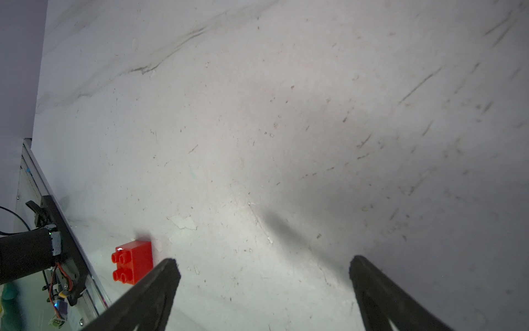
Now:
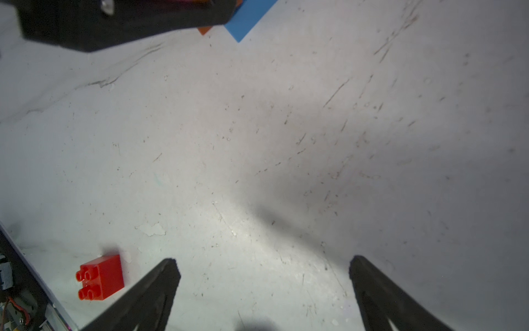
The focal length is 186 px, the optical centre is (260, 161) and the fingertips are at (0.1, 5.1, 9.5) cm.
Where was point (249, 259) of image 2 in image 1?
[286, 271]
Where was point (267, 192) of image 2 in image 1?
[314, 200]
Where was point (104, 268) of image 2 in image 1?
[136, 254]
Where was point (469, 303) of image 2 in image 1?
out of view
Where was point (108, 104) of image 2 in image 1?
[148, 91]
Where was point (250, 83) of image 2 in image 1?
[303, 72]
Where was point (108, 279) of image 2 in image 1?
[140, 265]
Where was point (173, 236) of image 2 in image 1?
[204, 233]
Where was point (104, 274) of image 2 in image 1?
[136, 259]
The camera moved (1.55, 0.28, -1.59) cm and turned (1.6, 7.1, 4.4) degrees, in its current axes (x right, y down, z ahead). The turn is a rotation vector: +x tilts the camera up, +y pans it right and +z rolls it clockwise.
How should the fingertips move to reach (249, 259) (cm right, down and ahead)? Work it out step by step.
Same point in image 1: (286, 271)
Lens distortion: small
Corrected for the turn = (286, 271) rotated by (-1.6, -7.1, -4.4) degrees = (272, 275)
Parallax in x = 272 − 249 = 23 px
Pixels from centre = 272 − 260 = 12 px
Depth = (focal length × move right − pixels from centre × move ahead) ÷ parallax = (186 × 1.55 − 12 × (-1.59)) ÷ 23 = (288.3 − (-19.08)) ÷ 23 = 307.38 ÷ 23 = 13.4 cm
Right of the camera ≈ -0.8 cm
Down from the camera ≈ 6.5 cm
From the fingertips = (right, down, depth) − fingertips = (-0.8, 6.5, 13.4) − (0.1, 5.1, 9.5) = (-0.9, 1.4, 3.9) cm
Is that point where the fingertips would close? no
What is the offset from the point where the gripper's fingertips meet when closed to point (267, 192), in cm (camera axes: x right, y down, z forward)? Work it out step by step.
Same point in image 1: (314, 200)
Lens distortion: small
Corrected for the turn = (314, 200) rotated by (-1.6, -7.1, -4.4) degrees = (293, 201)
Parallax in x = 293 − 267 = 26 px
Pixels from centre = 293 − 260 = 33 px
Depth = (focal length × move right − pixels from centre × move ahead) ÷ parallax = (186 × 1.55 − 33 × (-1.59)) ÷ 26 = (288.3 − (-52.47)) ÷ 26 = 340.77 ÷ 26 = 13.1 cm
Right of the camera ≈ 0.5 cm
Down from the camera ≈ 2.0 cm
From the fingertips = (right, down, depth) − fingertips = (0.5, 2.0, 13.1) − (0.1, 5.1, 9.5) = (0.4, -3.1, 3.6) cm
Is that point where the fingertips would close? no
